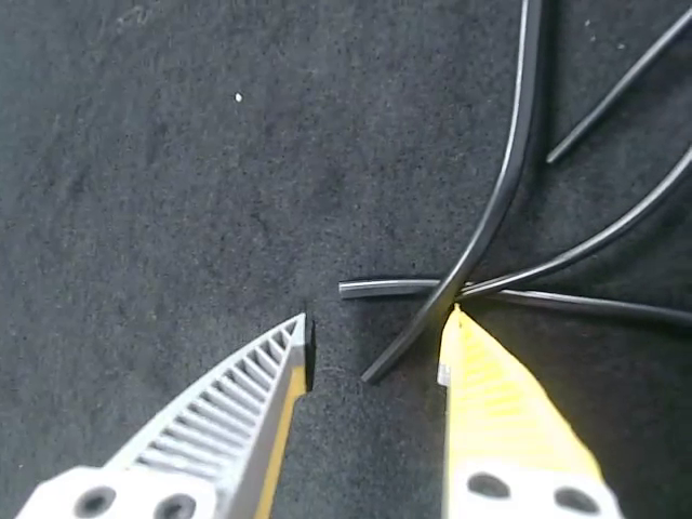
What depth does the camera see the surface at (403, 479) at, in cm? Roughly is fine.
14

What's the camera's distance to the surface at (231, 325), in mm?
155

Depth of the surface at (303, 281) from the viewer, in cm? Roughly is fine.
15

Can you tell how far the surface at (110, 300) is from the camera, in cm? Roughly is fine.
17

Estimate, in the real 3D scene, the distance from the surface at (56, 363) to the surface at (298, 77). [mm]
135

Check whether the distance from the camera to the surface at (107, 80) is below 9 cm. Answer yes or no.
no

